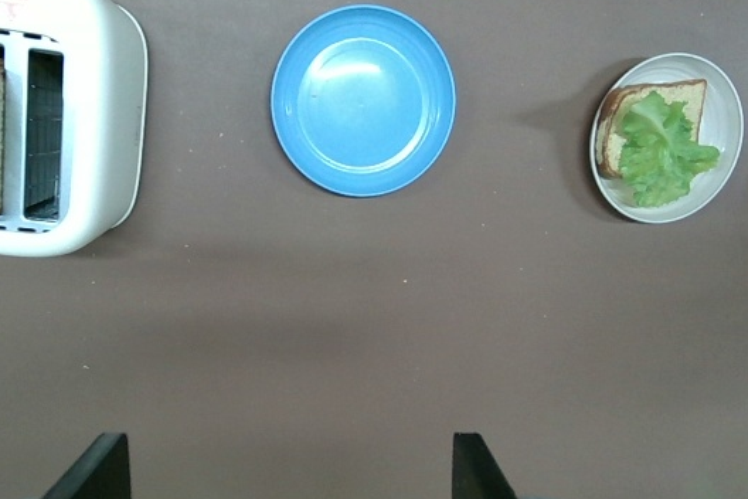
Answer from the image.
- offset from gripper axis to the toaster at (70, 47): left 183 mm, up 182 mm
- the toaster at (70, 47) depth along approach from the jaw tips: 259 mm
